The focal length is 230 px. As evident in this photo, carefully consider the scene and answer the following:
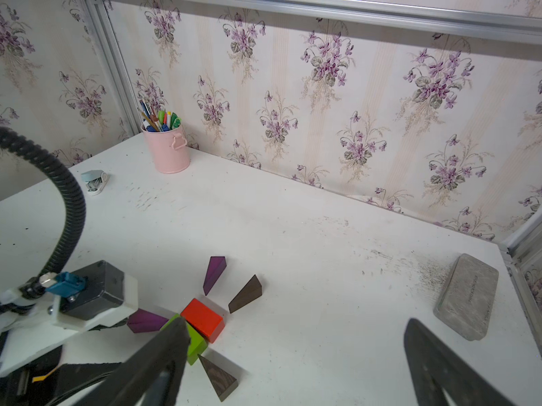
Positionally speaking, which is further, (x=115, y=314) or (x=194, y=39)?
(x=194, y=39)

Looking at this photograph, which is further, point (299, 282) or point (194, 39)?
point (194, 39)

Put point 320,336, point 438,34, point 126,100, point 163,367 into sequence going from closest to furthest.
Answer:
point 163,367
point 320,336
point 438,34
point 126,100

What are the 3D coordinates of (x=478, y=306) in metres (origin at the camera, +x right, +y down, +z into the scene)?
(0.364, 0.170, 0.368)

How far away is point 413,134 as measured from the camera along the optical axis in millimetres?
512

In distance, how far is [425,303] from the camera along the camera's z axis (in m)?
0.406

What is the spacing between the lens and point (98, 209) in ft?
1.857

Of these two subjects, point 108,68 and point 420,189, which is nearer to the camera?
point 420,189

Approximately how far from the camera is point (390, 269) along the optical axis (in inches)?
18.02

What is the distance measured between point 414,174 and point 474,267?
0.779ft

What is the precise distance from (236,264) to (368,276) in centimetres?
26.6

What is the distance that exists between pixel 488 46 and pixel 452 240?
386mm

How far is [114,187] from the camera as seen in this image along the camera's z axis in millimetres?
624

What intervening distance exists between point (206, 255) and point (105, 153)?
0.509 metres

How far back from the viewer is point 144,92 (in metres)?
0.779

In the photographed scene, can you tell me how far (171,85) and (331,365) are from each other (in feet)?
2.559

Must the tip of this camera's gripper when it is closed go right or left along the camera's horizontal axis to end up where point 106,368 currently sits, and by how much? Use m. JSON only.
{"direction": "left", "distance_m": 0.167}

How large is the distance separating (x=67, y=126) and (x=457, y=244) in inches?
42.46

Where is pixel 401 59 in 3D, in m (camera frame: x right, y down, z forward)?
(0.270, -0.275, 0.444)

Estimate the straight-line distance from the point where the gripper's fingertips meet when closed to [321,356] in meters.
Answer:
0.310

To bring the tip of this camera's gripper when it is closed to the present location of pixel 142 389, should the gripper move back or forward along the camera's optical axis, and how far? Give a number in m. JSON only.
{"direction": "back", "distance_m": 0.021}

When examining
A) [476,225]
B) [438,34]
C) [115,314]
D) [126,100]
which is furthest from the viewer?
[126,100]

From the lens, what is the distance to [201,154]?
760mm

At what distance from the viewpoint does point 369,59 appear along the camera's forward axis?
469mm

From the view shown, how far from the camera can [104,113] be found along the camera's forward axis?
0.770 metres

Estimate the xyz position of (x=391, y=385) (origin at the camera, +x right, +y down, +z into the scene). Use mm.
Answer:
(176, 248, 316)

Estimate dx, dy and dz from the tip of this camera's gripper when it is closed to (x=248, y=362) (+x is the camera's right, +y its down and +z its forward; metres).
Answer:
(-0.040, 0.169, 0.246)
